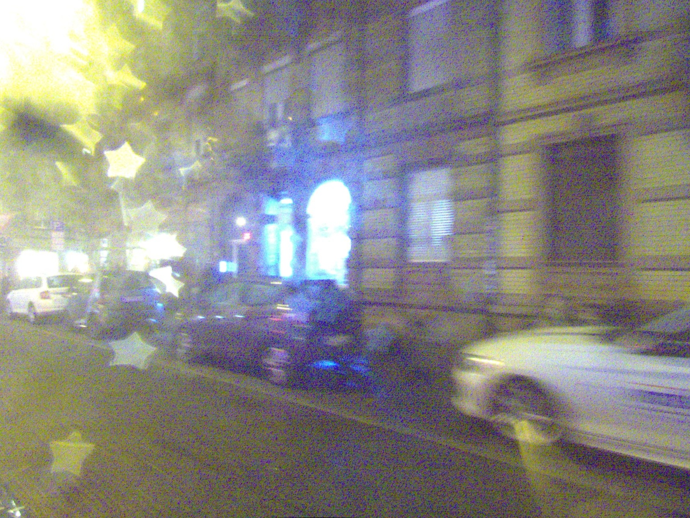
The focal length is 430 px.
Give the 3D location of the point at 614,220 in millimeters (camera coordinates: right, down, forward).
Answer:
(4536, -634, 7526)

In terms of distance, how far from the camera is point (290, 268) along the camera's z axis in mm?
11858

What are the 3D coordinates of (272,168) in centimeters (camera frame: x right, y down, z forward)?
(-192, -230, 1121)

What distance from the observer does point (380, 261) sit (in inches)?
400

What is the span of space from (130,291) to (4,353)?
272 centimetres

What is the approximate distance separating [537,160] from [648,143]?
1646 mm

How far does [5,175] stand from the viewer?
3568 centimetres

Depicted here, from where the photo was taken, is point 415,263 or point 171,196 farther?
point 171,196

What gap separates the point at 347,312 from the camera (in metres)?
6.30

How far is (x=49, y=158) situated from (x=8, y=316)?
31368mm

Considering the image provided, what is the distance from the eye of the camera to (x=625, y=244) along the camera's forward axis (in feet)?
24.3

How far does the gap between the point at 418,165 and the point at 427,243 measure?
1.75m

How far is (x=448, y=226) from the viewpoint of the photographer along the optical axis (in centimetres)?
950

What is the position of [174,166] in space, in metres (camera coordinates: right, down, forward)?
(-6.51, -3.41, 16.04)

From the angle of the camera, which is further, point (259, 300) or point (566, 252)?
point (566, 252)

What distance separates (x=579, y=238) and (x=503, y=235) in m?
1.27

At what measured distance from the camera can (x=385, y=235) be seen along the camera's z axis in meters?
10.1

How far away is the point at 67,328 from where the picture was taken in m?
10.4

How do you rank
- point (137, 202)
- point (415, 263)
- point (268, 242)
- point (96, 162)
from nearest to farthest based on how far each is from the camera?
1. point (415, 263)
2. point (268, 242)
3. point (137, 202)
4. point (96, 162)

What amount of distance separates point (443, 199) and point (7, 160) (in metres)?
41.5

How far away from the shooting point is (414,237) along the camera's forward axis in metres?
9.99

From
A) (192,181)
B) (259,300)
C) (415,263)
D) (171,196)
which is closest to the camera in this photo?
(259,300)

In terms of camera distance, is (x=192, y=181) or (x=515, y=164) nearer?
(x=515, y=164)
